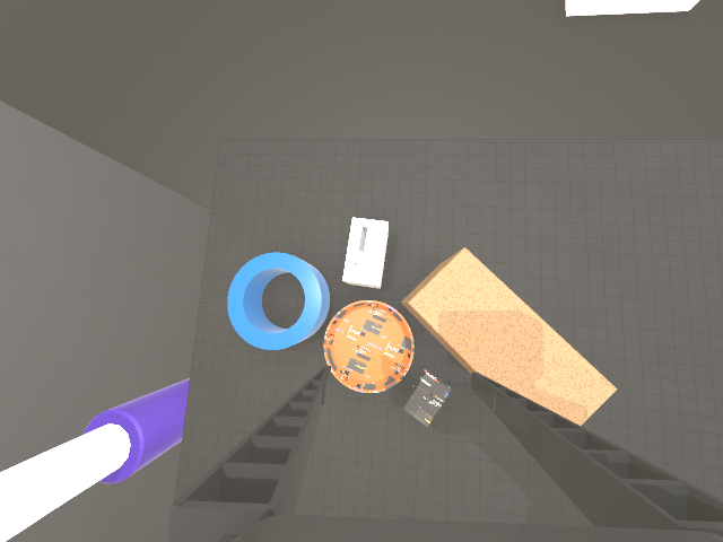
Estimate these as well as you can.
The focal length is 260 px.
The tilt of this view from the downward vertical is 8°.
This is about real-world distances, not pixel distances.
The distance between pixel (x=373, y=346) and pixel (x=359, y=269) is 109 mm.
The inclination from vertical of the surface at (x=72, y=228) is 0°.
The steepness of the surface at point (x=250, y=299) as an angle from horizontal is 90°.
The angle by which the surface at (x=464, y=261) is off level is 0°.
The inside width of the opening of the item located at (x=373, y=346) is 107 mm.
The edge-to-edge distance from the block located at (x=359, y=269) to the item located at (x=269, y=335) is 29 mm.
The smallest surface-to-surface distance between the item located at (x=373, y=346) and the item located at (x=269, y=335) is 10 mm.
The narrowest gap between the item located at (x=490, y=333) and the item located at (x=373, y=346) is 11 mm.
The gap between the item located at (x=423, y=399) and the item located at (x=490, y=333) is 30 mm.
